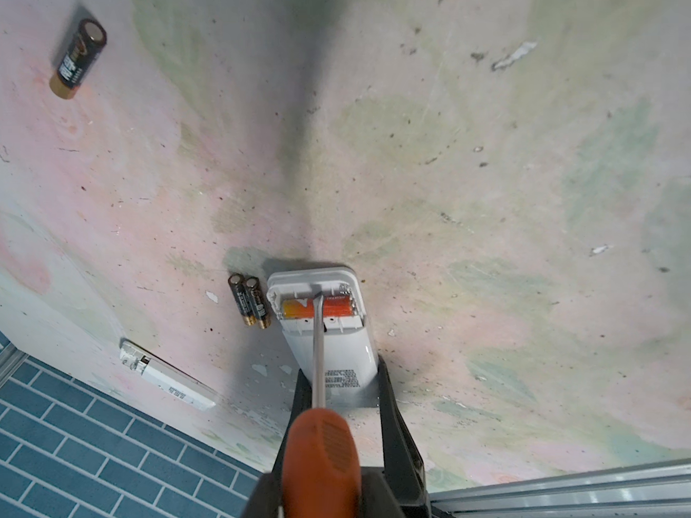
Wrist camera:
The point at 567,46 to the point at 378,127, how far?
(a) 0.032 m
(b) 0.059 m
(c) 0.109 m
(b)
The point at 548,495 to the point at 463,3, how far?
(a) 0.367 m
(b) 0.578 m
(a)
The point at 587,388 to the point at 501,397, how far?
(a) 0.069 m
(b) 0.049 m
(b)
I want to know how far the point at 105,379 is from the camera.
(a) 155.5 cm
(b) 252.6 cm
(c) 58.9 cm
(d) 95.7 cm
(c)
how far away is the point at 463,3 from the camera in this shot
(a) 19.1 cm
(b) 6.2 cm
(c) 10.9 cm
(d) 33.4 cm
(c)
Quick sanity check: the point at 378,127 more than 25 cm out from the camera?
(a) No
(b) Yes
(a)
